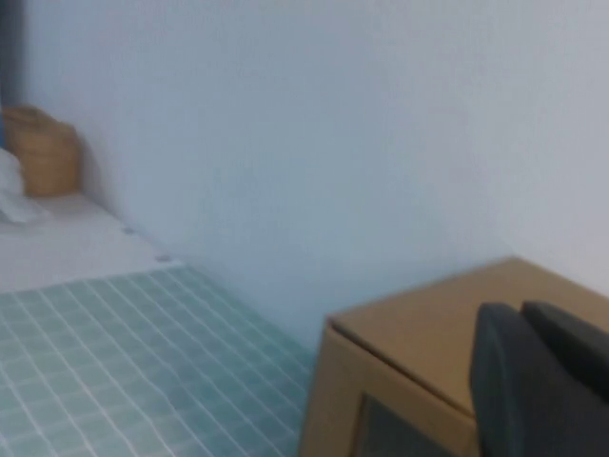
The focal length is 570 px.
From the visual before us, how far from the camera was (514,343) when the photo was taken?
94 millimetres

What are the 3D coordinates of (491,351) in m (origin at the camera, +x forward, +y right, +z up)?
(0.093, 0.031, -0.019)

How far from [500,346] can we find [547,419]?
2.3 centimetres

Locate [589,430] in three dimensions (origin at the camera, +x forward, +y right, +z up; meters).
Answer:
(0.069, 0.035, -0.023)

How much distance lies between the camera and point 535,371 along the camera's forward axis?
3.32 inches

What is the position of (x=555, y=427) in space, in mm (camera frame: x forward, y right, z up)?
(68, 31, -23)

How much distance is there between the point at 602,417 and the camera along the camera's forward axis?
7.3cm

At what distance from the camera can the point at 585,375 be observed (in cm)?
8.4

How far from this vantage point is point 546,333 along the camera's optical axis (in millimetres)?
98

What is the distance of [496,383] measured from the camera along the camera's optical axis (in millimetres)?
83

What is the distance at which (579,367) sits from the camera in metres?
0.087

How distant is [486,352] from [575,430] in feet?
0.086

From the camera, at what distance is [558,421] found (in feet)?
0.231

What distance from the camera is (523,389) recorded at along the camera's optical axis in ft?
0.259
